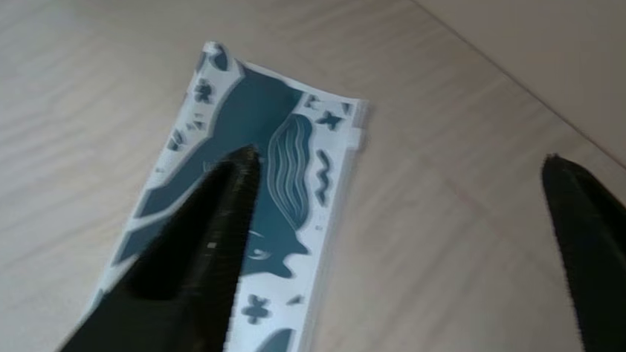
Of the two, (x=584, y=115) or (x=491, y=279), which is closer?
(x=491, y=279)

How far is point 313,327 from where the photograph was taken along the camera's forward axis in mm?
208

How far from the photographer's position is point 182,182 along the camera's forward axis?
0.246 meters

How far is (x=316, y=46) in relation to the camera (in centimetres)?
31.0

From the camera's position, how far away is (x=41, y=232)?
223 millimetres

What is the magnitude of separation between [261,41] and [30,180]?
0.492ft

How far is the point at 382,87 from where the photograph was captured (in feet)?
0.963

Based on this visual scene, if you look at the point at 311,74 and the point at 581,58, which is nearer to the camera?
the point at 581,58

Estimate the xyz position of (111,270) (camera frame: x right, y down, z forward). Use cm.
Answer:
(-8.8, 4.2, 21.8)

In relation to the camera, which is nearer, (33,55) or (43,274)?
(43,274)

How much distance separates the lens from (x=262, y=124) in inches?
10.53

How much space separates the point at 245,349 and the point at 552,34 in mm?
230

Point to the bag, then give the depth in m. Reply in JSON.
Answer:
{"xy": [286, 169], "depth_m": 0.253}

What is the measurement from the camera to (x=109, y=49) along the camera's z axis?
0.942 ft

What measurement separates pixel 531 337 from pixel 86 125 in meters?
0.243

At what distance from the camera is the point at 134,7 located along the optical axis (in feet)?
1.011

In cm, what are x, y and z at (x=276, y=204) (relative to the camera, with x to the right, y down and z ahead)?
(-1.8, 1.4, 24.2)

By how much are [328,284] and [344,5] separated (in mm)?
206
